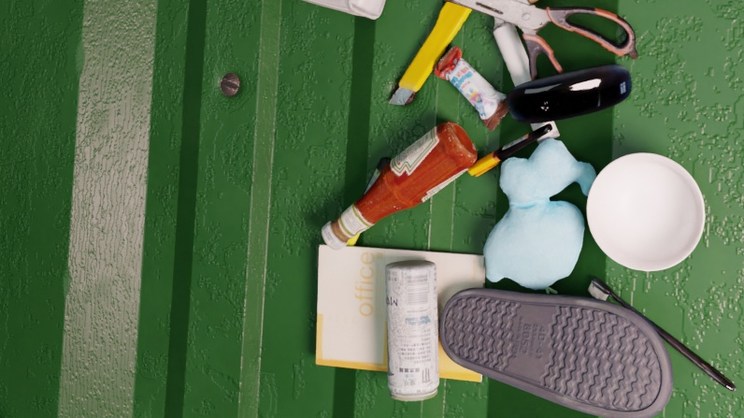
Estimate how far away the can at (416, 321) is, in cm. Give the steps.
Edges: (412, 259), (414, 400)
Real span ≈ 15.8 cm
Span in the image = √((414 - 412)² + (400 - 259)²) = 141 px
Focal length ≈ 860 px
Distance = focal length × real span / span in the image = 860 × 15.8 / 141 = 96.4 cm
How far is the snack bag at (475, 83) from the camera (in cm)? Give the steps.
Edges: (443, 55), (503, 117)
Real span ≈ 10.0 cm
Span in the image = √((503 - 443)² + (117 - 55)²) = 86 px
Distance = focal length × real span / span in the image = 860 × 10.0 / 86 = 100.0 cm
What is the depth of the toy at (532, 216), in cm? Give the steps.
Edges: (553, 139), (526, 288)
Real span ≈ 16.6 cm
Span in the image = √((553 - 526)² + (288 - 139)²) = 151 px
Distance = focal length × real span / span in the image = 860 × 16.6 / 151 = 94.5 cm
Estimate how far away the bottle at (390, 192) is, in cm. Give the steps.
Edges: (324, 242), (468, 136)
Real span ≈ 20.6 cm
Span in the image = √((468 - 324)² + (242 - 136)²) = 179 px
Distance = focal length × real span / span in the image = 860 × 20.6 / 179 = 99.0 cm
